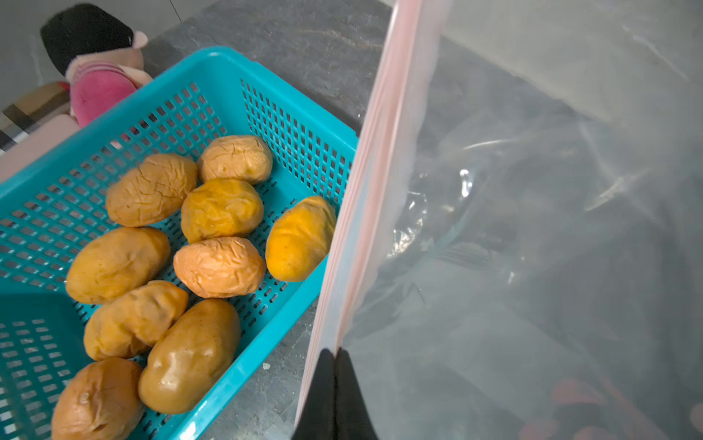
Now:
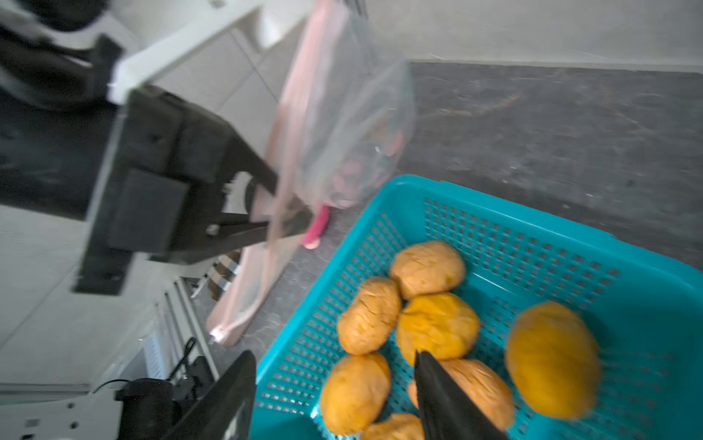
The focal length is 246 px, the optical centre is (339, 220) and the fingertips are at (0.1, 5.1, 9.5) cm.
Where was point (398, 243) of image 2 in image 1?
[216, 131]
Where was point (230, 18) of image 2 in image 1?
out of view
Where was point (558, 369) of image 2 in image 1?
[292, 240]
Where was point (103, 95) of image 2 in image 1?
out of view
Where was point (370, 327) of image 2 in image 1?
[139, 193]
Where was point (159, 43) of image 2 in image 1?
out of view
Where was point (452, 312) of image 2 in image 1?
[234, 193]
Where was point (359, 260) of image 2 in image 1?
[153, 128]
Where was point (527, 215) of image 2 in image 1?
[307, 105]
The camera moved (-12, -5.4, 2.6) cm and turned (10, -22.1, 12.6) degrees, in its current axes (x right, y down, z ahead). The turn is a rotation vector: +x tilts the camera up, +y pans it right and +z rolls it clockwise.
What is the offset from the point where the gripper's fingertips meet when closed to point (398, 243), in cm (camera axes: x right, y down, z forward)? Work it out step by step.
Same point in image 1: (216, 131)
Lens distortion: small
Corrected for the turn = (216, 131) rotated by (-10, 22.1, -12.6) degrees = (312, 199)
Shift in x = 312 - 398 = -86 px
Pixels from centre = 312 - 339 = -27 px
Depth = (focal length * move right - pixels from centre * move ahead) / shift = (246 * (-12) - (-27) * 2.6) / (-86) = (-2952 - (-70.2)) / (-86) = -2881.8 / (-86) = 33.5 cm
Right of the camera ~ 8.1 cm
Down from the camera ~ 2.9 cm
Offset = (right, down, depth) - fingertips = (8.1, 2.9, 33.5) - (0.1, 5.1, 9.5) = (8.0, -2.2, 24.0) cm
Between the fingers? no
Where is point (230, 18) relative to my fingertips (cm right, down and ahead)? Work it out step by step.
Same point in image 1: out of view, so can't triangulate
Depth ~ 9.4 cm
Right of the camera ~ -4.2 cm
Down from the camera ~ -7.2 cm
Offset = (right, down, depth) - fingertips = (-4.2, -7.2, 9.4) - (0.1, 5.1, 9.5) = (-4.3, -12.3, -0.1) cm
Between the fingers? no
